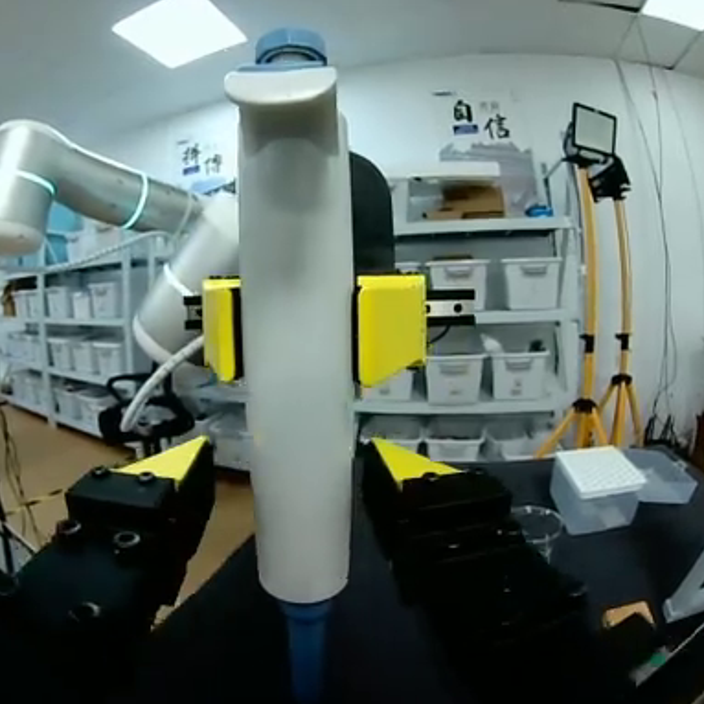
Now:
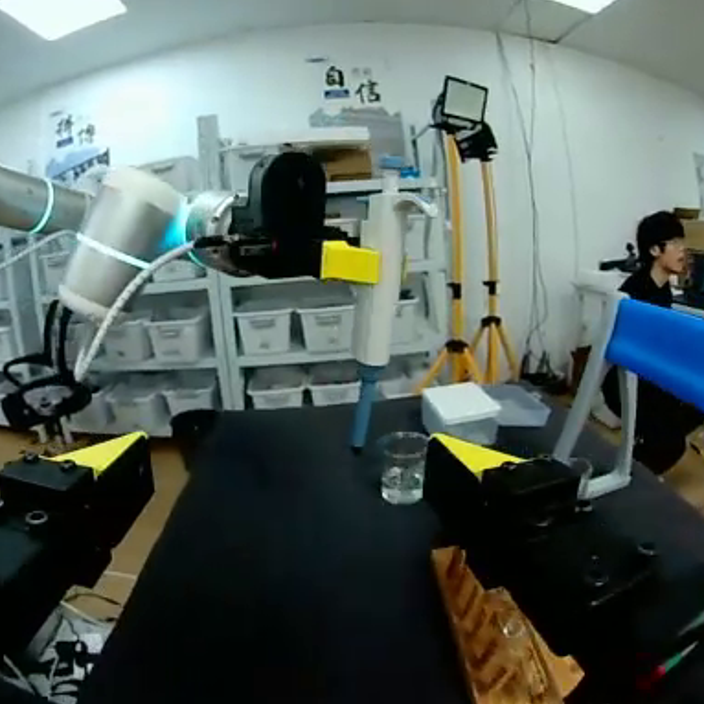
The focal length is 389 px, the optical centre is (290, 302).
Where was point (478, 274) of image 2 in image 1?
[611, 326]
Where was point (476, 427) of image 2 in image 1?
[613, 502]
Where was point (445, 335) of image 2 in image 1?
[574, 393]
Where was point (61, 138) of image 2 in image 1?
[188, 166]
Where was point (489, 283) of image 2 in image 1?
[622, 337]
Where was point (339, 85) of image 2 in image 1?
[467, 120]
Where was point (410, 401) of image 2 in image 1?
[533, 465]
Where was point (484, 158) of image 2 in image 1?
[617, 197]
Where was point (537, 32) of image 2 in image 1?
[654, 58]
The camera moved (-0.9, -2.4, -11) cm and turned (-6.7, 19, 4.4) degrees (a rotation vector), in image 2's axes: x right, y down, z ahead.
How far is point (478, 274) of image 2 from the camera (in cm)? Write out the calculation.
Same point in image 1: (611, 326)
Lens distortion: too large to triangulate
Depth by eye ≈ 228.0 cm
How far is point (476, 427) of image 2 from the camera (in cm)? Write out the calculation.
Same point in image 1: (613, 502)
Lens distortion: too large to triangulate
Depth by eye ≈ 53.7 cm
